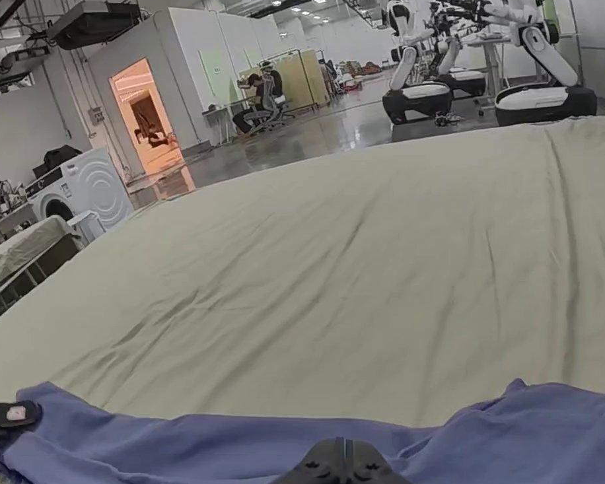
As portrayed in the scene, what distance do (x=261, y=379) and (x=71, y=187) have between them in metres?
2.792

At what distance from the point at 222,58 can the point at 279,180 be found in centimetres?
781.0

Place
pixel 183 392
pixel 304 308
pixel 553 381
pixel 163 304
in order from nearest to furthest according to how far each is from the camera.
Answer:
pixel 553 381
pixel 183 392
pixel 304 308
pixel 163 304

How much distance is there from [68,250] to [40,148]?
6.047 metres

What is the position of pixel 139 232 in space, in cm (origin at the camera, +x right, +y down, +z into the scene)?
(-50.4, -3.7, 110.5)

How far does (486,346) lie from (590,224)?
0.268m

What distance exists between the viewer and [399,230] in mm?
542

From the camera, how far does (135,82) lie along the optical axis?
721.5 cm

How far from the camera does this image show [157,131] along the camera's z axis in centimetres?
763.4

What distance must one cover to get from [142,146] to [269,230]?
8.056 m

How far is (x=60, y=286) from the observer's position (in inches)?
36.47

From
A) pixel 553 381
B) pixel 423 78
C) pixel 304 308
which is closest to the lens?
pixel 553 381

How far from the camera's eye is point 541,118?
2047mm

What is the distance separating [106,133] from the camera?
24.128 ft

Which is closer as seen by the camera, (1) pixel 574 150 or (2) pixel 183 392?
(2) pixel 183 392

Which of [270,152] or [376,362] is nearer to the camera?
[376,362]

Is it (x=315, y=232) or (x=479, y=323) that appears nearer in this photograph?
(x=479, y=323)

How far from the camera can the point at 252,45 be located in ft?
25.817

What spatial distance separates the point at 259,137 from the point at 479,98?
3.801m

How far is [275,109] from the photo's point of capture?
23.004ft

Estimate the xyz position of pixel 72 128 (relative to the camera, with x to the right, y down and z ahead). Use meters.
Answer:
(-4.836, -2.475, 6.835)

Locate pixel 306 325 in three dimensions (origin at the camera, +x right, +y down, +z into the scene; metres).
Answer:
(0.003, 0.091, 0.404)

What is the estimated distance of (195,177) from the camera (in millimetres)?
5306
